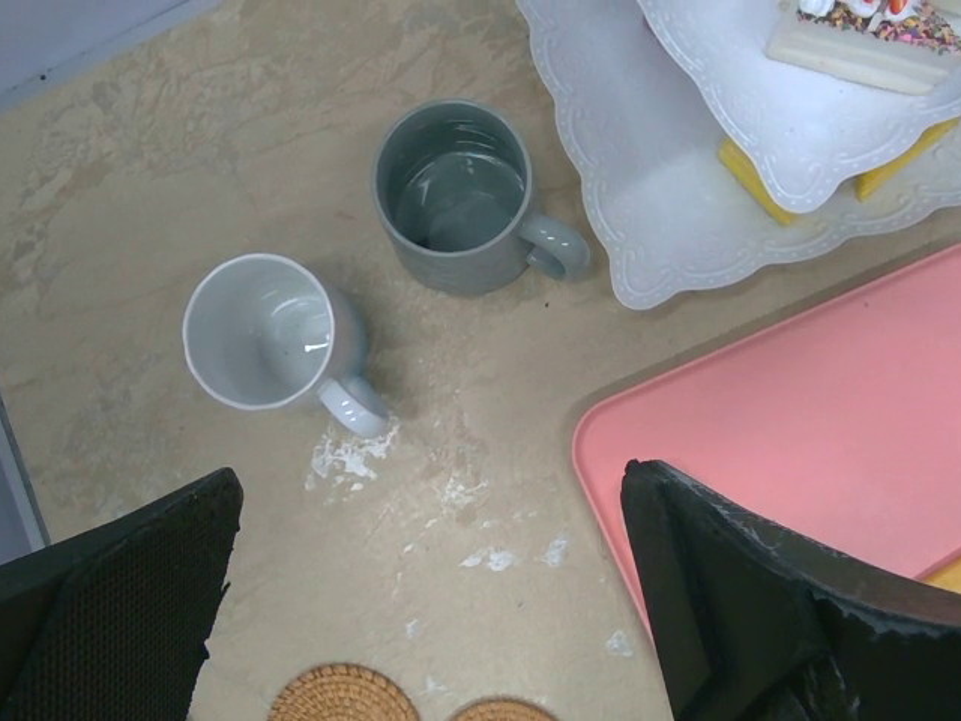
Query: Horizontally speaking, is the grey mug at (467,226) between the white mug at (272,329) and the left edge of the image?
Result: No.
Query: To tow the white mug at (272,329) over to the grey mug at (467,226), which way should the robot drag it, left or right?
Result: Right.
